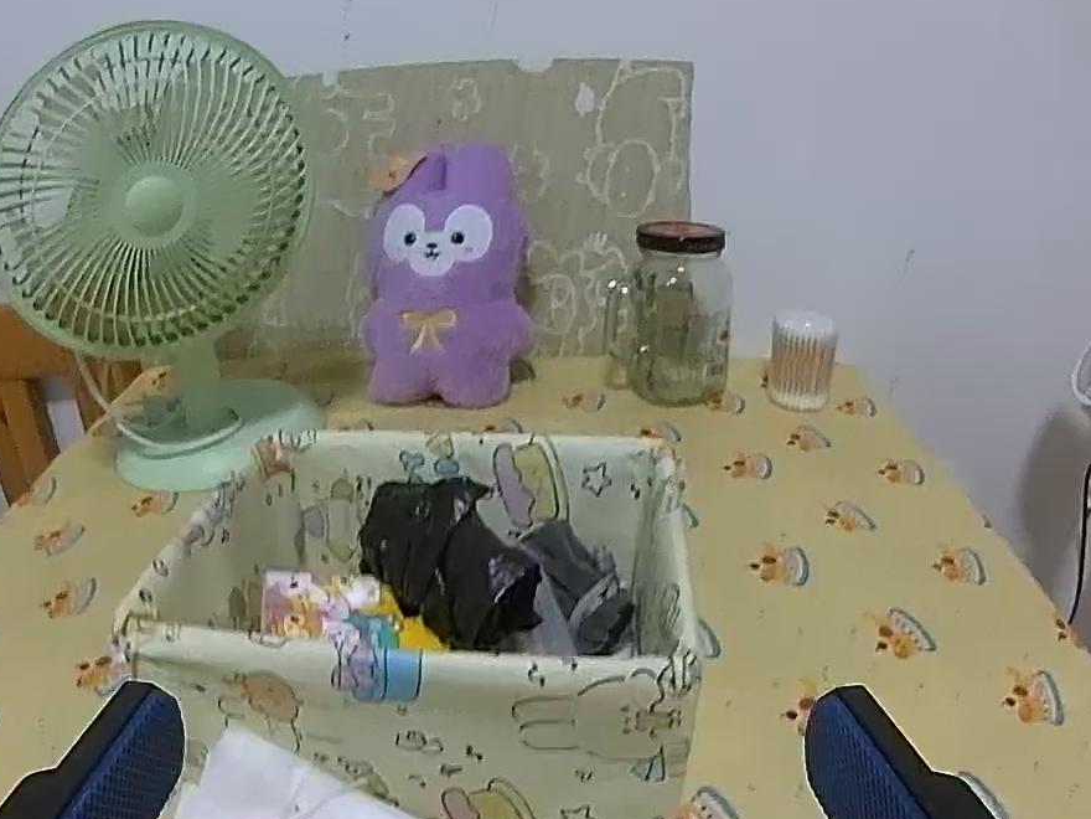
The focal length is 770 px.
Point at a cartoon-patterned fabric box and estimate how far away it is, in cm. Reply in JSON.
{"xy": [495, 747], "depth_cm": 23.2}
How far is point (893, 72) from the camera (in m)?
0.562
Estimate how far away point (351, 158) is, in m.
0.640
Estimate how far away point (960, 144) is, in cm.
58.4
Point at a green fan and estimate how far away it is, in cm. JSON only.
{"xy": [143, 175], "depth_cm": 37.9}
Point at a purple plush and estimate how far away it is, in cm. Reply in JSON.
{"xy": [446, 326], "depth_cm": 59.3}
